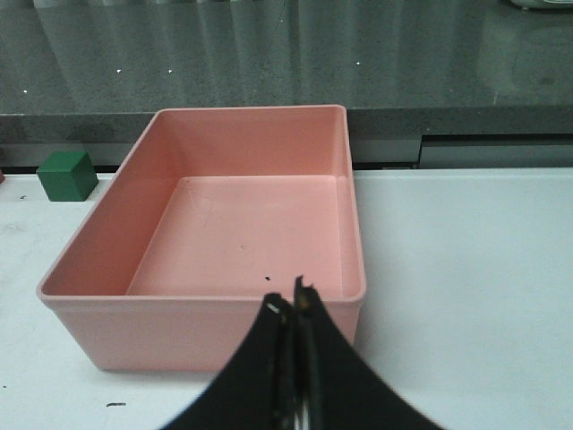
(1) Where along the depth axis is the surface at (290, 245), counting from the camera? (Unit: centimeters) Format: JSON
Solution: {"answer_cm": 49.2}
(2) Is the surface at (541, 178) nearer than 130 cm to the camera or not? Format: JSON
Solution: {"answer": true}
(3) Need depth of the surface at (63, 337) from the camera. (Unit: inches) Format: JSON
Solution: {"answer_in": 16.3}
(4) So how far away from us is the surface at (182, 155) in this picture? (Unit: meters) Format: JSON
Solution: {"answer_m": 0.592}
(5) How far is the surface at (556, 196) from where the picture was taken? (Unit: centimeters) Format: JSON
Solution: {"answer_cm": 54.5}
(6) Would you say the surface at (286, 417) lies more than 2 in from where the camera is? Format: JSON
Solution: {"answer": true}
